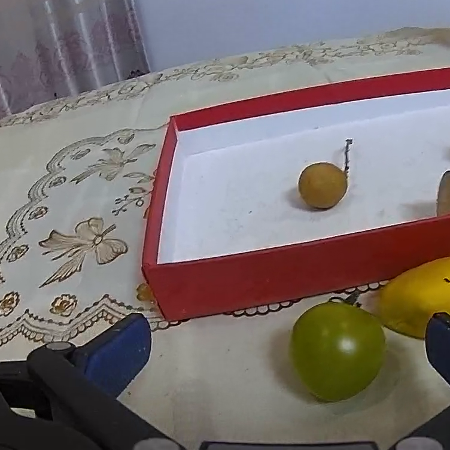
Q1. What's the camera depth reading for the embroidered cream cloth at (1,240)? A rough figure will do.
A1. Around 11 inches

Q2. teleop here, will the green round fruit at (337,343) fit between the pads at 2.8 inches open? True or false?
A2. True

